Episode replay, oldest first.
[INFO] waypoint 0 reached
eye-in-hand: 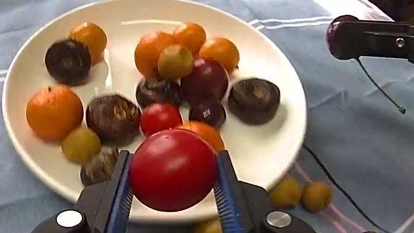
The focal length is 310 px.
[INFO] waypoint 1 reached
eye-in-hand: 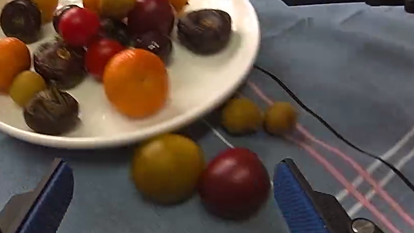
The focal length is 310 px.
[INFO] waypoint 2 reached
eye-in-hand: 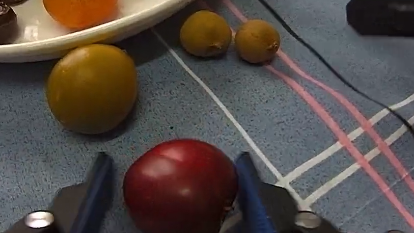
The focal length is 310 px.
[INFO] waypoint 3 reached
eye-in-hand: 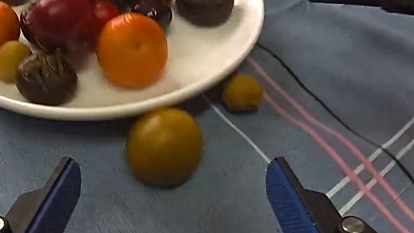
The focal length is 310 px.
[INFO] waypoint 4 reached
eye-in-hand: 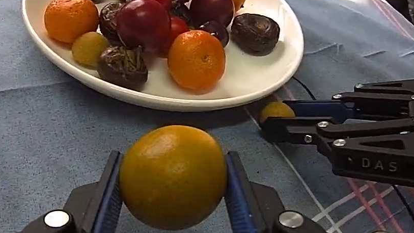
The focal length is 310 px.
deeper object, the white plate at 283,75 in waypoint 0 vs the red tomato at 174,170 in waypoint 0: the white plate
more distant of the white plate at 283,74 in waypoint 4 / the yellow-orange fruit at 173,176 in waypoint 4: the white plate
